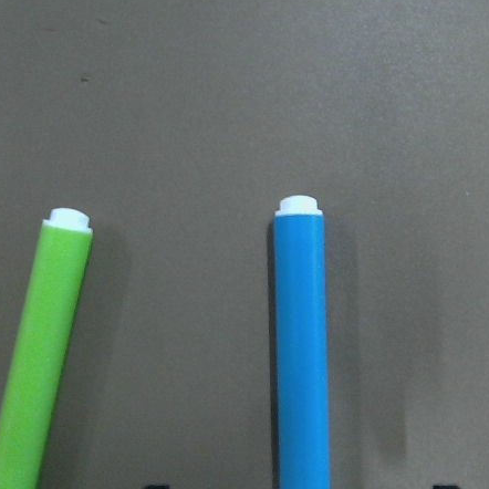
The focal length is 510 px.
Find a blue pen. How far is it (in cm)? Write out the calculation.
Position in the image: (301, 345)
Opposite edges: (274, 343), (326, 342)
Size in pixels = sqrt((326 - 274)**2 + (343 - 342)**2) = 52 px
True size ~ 1.6 cm
Distance from the camera = focal length * true size / size in pixels = 510 * 1.6 / 52 = 15.7 cm
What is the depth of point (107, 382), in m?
0.168
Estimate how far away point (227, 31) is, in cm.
17.6
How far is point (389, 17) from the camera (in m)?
0.176
